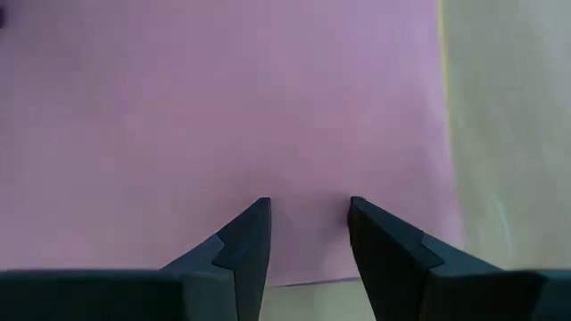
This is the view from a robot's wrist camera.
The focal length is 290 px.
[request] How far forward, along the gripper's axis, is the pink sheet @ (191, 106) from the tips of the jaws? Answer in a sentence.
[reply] Only counting the approach direction, the pink sheet @ (191, 106) is forward of the fingertip plane by 14 millimetres.
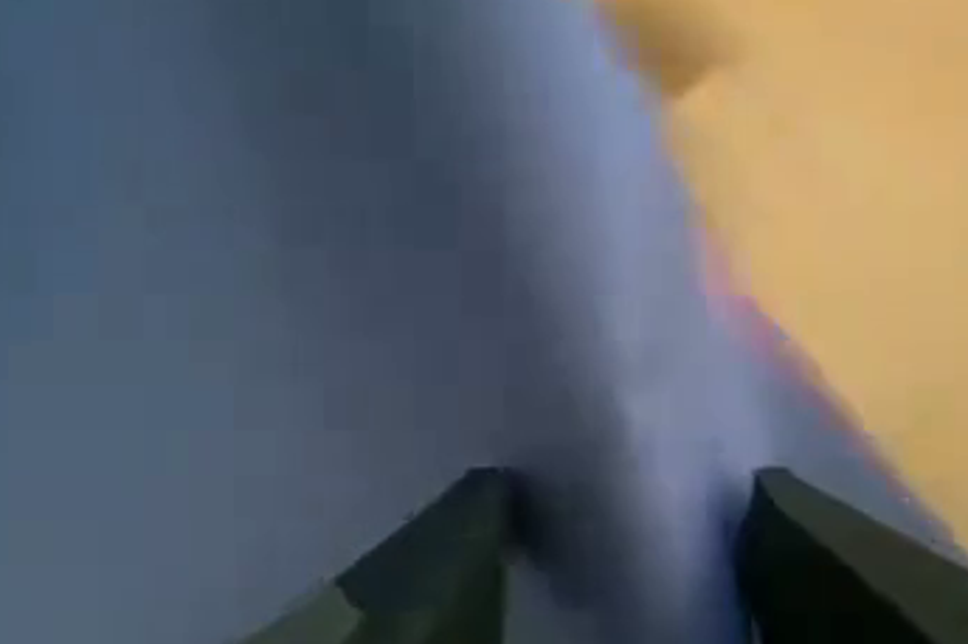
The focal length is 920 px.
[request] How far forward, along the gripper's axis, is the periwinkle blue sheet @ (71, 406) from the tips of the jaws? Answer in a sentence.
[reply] Only counting the approach direction, the periwinkle blue sheet @ (71, 406) is forward of the fingertip plane by 38 millimetres.
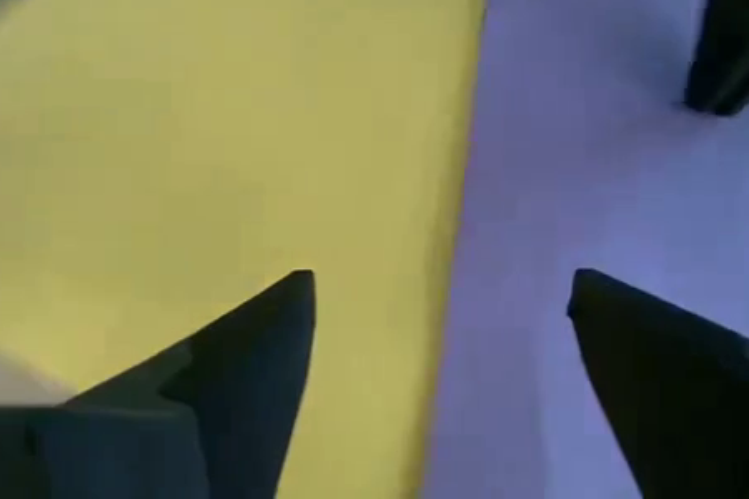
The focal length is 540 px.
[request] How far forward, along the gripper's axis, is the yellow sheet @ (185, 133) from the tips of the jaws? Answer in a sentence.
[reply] Only counting the approach direction, the yellow sheet @ (185, 133) is forward of the fingertip plane by 80 millimetres.
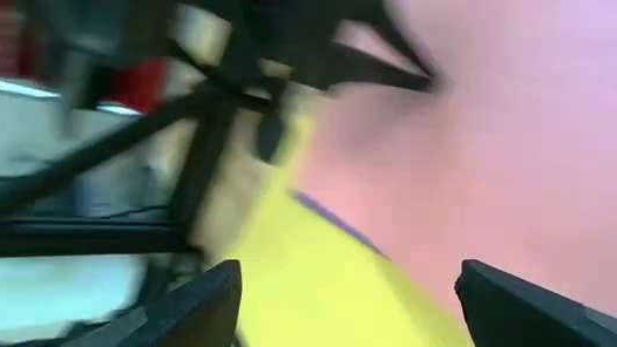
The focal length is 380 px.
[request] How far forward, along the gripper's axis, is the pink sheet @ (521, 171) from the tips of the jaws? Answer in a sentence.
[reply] Only counting the approach direction, the pink sheet @ (521, 171) is forward of the fingertip plane by 113 millimetres.
